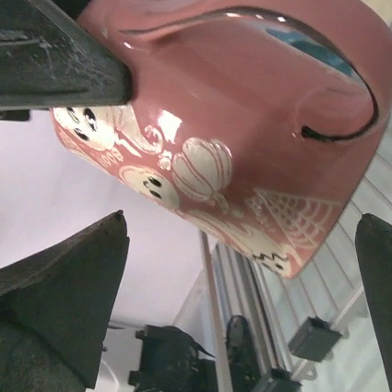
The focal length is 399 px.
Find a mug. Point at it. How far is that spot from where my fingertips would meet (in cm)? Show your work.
Where the fingertips would meet: at (240, 221), depth ~ 14.9 cm
Mug: at (237, 130), depth ~ 13.0 cm
Ahead = object depth - fingertip depth = 13.0 - 14.9 = -1.9 cm
Right of the fingertips ~ -0.1 cm
Down from the fingertips ~ -3.2 cm
Straight-line distance = sqrt(ahead**2 + right**2 + down**2) = sqrt((-1.9)**2 + (-0.1)**2 + (-3.2)**2) = 3.7 cm
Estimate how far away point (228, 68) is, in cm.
13.1
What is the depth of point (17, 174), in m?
0.62
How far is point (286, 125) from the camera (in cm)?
12.6
